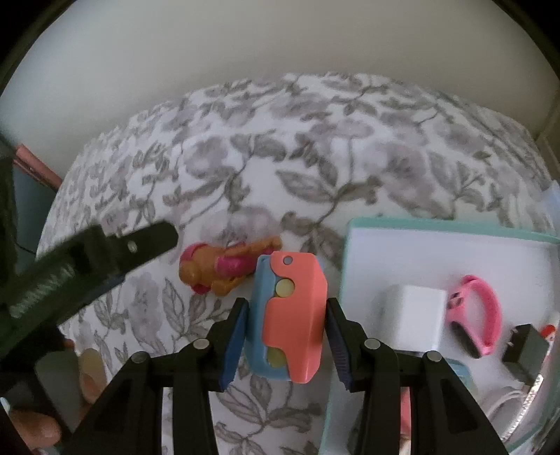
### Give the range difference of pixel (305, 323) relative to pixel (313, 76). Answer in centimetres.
-15.3

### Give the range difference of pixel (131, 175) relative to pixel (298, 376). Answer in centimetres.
17.5

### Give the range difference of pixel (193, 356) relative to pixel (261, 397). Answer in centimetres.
-7.3

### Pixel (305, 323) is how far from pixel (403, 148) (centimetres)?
18.3

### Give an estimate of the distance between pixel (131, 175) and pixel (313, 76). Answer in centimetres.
32.5

